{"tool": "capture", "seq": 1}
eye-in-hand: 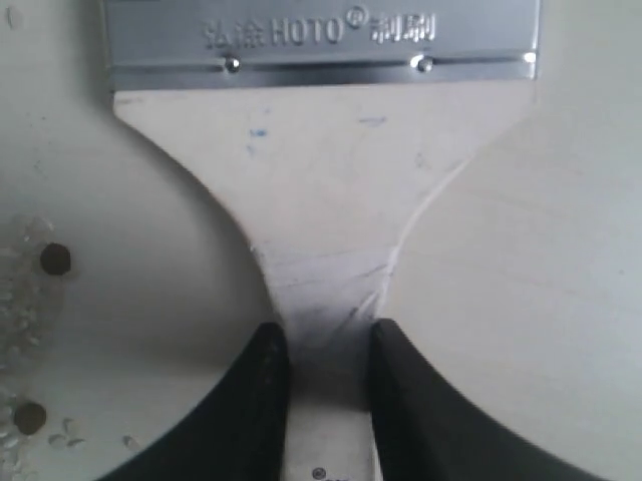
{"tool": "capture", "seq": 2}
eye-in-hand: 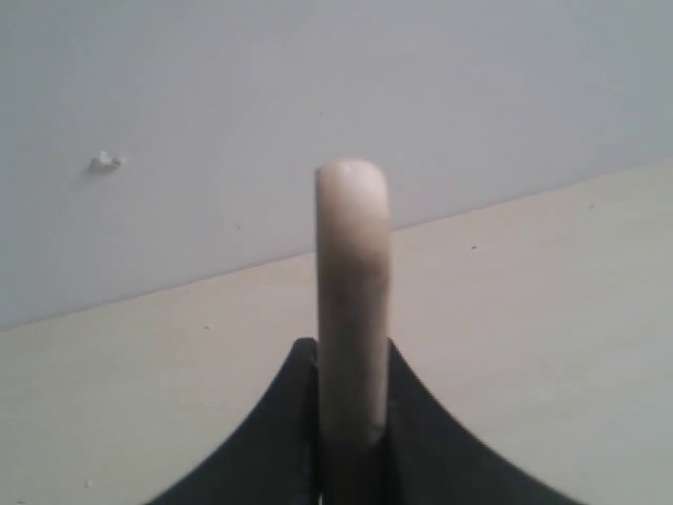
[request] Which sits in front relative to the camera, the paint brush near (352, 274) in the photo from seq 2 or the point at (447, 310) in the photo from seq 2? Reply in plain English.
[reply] The paint brush near (352, 274) in the photo from seq 2 is the nearer one.
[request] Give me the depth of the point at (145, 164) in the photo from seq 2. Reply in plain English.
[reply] Maybe 41.3 centimetres.
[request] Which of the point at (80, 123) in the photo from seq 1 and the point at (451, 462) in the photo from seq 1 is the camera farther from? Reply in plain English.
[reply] That would be the point at (80, 123) in the photo from seq 1.
